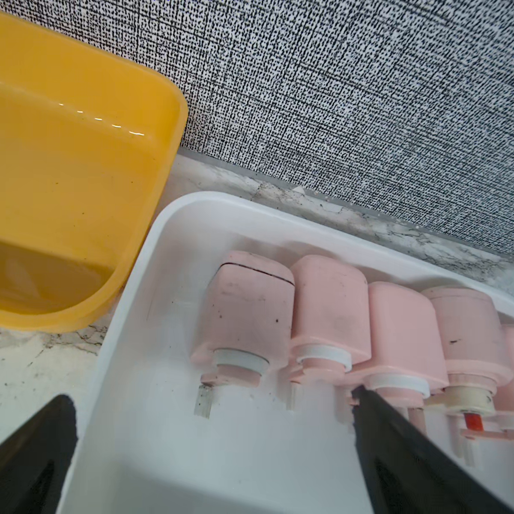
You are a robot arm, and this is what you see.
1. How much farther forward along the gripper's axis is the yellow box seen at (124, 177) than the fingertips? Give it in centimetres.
24.6
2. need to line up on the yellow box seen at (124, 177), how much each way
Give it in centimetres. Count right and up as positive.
-9.9, +1.4
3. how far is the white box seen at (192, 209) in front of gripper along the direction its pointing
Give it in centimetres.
15.3
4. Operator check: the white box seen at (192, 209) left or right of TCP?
left
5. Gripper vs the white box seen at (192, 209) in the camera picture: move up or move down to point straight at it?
up
